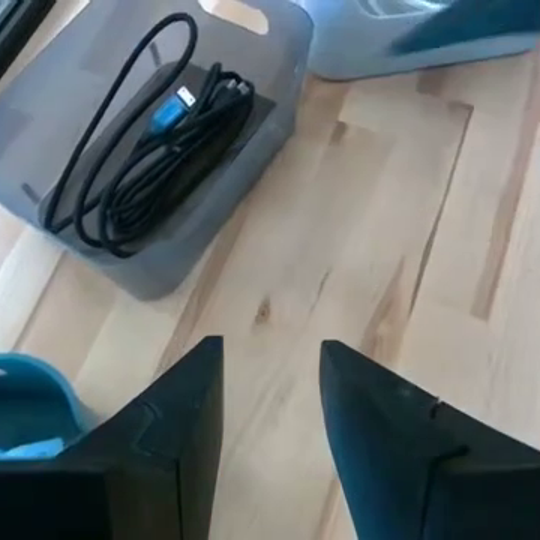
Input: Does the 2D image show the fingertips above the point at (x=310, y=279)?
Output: No.
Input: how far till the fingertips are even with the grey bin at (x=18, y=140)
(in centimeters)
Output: Looks like 25.0 centimeters.
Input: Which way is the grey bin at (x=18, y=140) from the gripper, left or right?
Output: Looks like left.
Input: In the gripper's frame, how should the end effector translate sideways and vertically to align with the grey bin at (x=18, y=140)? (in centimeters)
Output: Move the gripper 15.6 centimeters left and 2.9 centimeters up.
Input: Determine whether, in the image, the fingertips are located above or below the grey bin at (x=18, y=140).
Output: The fingertips appear below the grey bin at (x=18, y=140) in the image.
